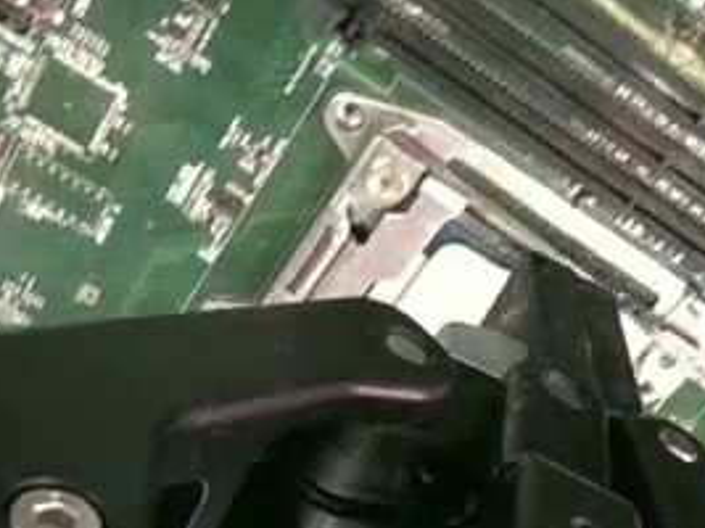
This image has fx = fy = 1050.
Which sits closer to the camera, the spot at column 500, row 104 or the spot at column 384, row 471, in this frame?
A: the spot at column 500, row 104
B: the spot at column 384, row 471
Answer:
B
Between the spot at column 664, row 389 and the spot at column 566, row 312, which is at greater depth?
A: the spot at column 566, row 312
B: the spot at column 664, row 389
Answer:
B
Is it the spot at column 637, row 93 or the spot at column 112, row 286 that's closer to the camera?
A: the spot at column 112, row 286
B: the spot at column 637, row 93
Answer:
B
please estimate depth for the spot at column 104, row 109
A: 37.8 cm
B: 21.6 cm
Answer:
B
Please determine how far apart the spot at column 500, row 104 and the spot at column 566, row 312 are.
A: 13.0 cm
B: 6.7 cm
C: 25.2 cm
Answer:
B
